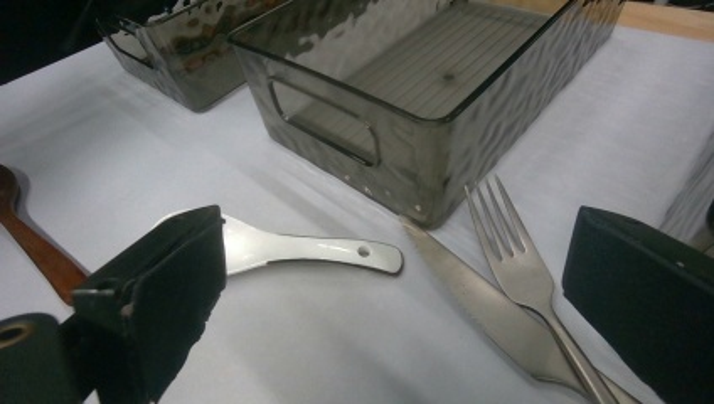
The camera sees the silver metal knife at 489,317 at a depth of 16.4 centimetres.
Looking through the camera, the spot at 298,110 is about 22.8 centimetres away.
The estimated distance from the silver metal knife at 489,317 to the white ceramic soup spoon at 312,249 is 9.0 centimetres.
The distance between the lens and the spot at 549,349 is 15.1 centimetres.
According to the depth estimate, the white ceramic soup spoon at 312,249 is 18.8 centimetres from the camera.
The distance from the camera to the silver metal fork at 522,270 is 17.3 centimetres.
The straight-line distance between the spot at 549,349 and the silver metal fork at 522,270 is 3.6 centimetres.
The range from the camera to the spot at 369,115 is 16.5 centimetres.
